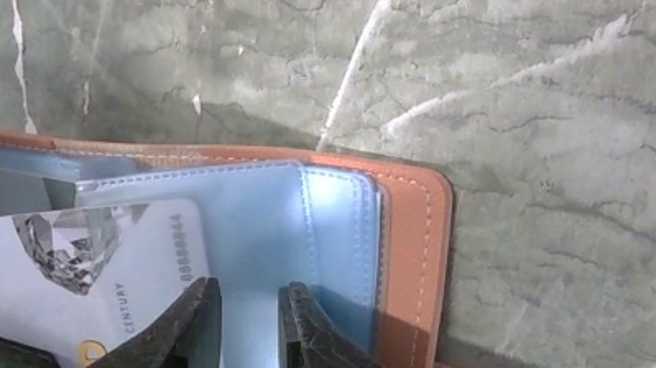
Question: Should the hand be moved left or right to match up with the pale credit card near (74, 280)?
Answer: left

